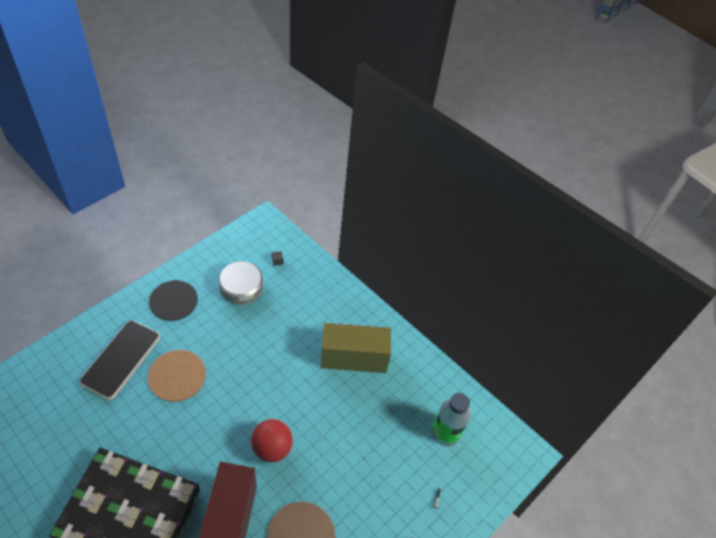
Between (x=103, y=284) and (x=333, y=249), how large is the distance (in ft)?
2.791

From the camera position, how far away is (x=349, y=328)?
45.10 inches

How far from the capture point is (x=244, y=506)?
929 mm

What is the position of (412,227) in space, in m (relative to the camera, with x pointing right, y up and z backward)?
(0.124, 0.097, -1.530)

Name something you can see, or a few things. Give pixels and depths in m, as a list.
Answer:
- phone (120,360): 1.133 m
- block (356,348): 1.122 m
- bottle (452,420): 1.036 m
- coaster (301,537): 0.986 m

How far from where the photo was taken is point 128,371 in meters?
1.120

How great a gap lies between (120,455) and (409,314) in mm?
918

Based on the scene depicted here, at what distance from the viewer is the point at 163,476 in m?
0.992

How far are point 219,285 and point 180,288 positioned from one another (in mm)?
82

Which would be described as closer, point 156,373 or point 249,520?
point 249,520

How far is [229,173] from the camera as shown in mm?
2662

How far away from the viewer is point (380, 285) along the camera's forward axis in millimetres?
1778

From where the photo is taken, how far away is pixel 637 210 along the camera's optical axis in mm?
2720

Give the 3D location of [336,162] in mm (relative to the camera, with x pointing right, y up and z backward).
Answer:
(-92, 452, -2755)

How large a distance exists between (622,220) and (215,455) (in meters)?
2.125

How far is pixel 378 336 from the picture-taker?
114.1cm

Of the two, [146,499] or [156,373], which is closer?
[146,499]

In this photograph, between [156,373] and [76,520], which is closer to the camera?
[76,520]
